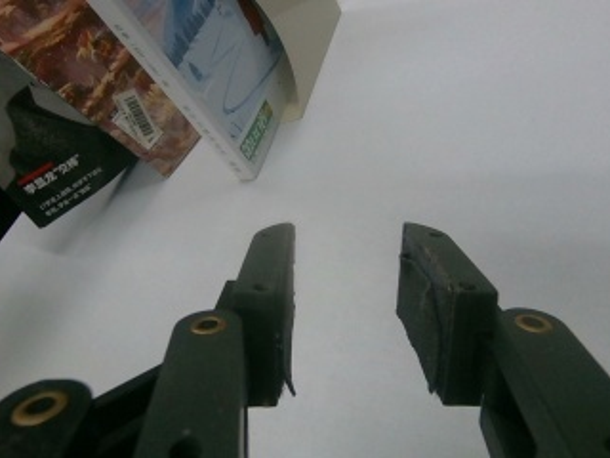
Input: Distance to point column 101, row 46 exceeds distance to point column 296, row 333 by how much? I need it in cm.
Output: The depth offset of point column 101, row 46 relative to point column 296, row 333 is 11.2 cm.
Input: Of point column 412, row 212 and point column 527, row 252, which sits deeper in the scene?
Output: Of the two, point column 412, row 212 and point column 527, row 252, the farther is point column 412, row 212.
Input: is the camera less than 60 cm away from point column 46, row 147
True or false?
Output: True
